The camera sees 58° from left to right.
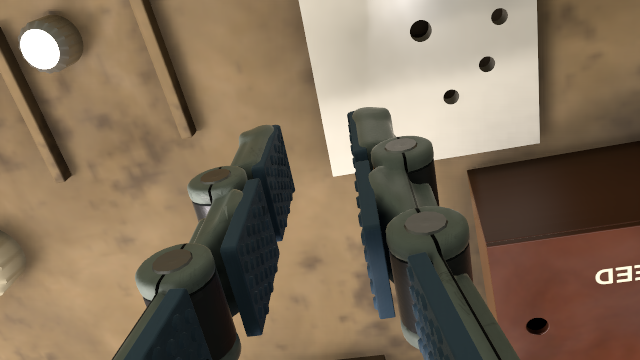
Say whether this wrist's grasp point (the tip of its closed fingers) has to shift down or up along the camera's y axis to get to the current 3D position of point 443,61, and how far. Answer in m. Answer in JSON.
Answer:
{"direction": "up", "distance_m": 0.049}

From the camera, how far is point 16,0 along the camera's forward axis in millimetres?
263

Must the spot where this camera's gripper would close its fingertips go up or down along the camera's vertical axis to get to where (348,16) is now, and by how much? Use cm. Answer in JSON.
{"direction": "up", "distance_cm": 6.6}

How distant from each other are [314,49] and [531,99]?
0.10 m

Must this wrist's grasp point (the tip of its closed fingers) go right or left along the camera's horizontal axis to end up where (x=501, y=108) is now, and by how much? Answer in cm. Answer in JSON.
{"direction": "right", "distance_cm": 8.0}

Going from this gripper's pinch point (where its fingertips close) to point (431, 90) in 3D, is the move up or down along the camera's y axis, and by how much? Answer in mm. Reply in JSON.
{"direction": "up", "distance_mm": 38}

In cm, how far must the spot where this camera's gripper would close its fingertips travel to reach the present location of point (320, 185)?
11.8

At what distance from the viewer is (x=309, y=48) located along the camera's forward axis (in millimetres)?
240

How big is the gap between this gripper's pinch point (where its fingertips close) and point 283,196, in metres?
0.01

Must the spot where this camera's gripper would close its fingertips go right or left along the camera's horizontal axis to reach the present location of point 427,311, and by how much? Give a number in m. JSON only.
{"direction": "right", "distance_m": 0.018}

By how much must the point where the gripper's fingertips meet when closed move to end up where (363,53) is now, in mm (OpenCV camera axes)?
(19, -53, 70)

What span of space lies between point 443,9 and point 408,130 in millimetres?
53

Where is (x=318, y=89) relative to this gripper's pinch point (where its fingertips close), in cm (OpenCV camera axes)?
(0.0, -3.9, 7.7)

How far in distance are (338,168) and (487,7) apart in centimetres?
9.3

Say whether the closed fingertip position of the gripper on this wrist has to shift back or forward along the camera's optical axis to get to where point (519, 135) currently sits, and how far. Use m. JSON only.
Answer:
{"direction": "forward", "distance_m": 0.086}

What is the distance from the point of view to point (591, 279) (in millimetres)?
218

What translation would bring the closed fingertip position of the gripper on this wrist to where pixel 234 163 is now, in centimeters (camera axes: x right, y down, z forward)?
(-2.4, -0.4, -0.8)

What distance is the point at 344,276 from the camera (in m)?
0.31

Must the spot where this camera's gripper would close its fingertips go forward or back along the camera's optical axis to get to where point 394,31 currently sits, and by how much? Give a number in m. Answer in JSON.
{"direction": "forward", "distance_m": 0.066}

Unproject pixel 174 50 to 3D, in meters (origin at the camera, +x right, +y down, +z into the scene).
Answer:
(-0.067, -0.060, 0.265)
